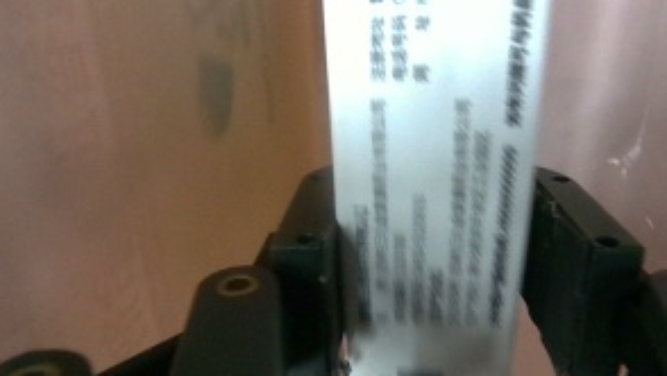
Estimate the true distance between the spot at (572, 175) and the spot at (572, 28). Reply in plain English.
My estimate is 4.7 centimetres.
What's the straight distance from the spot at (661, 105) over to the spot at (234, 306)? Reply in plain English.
About 13.8 centimetres apart.
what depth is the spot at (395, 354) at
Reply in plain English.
About 8.5 centimetres.
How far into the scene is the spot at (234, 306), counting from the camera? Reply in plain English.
Around 6.9 centimetres.
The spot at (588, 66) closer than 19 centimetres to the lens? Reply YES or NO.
YES
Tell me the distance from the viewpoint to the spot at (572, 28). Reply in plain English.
Approximately 13.5 centimetres.
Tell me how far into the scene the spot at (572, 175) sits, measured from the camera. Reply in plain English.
Depth: 15.3 centimetres.
